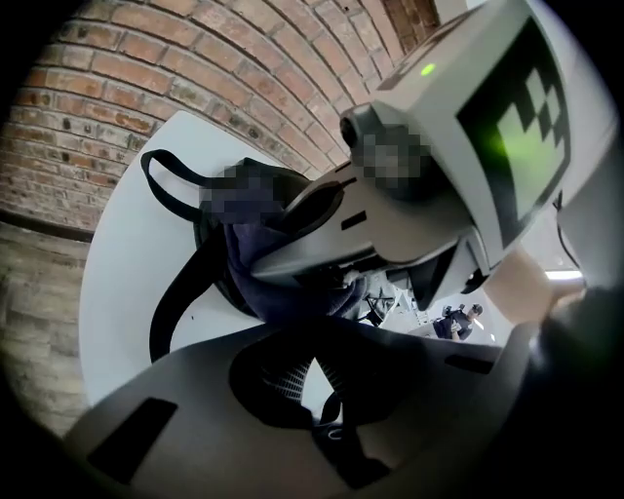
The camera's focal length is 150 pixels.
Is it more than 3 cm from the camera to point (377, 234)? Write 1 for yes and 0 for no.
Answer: 1
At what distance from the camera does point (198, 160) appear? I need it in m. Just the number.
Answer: 0.204
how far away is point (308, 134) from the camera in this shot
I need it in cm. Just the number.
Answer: 39.7
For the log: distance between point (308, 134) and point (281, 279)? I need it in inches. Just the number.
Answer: 18.6
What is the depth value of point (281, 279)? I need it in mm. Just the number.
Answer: 108
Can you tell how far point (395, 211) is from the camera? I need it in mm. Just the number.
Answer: 62
